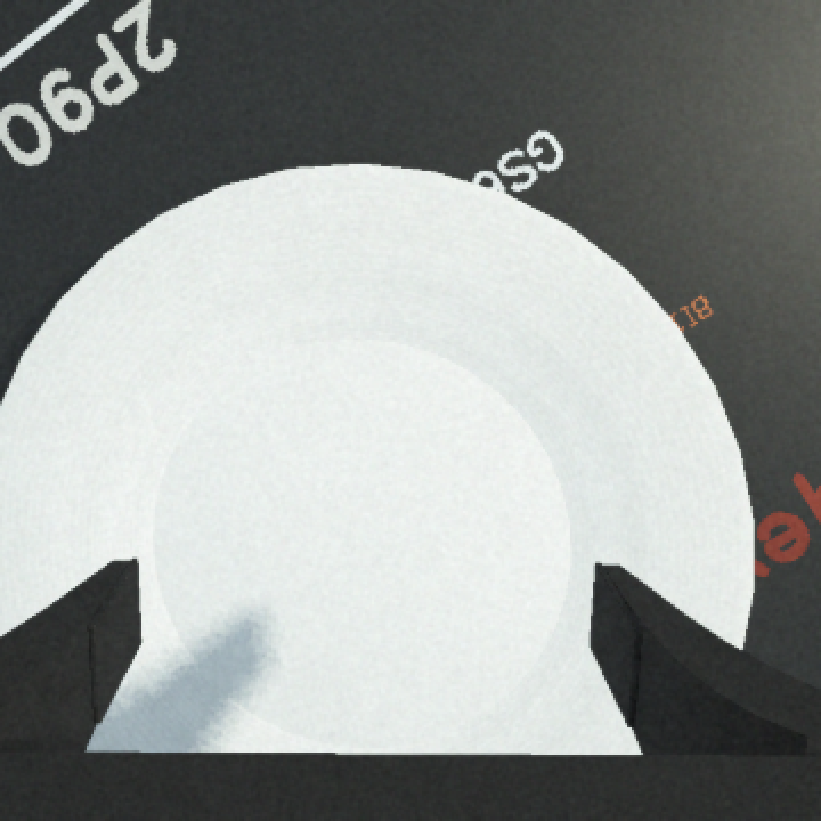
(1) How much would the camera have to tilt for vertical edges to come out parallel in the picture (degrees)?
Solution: 81
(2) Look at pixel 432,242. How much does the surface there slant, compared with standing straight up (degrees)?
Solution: 73
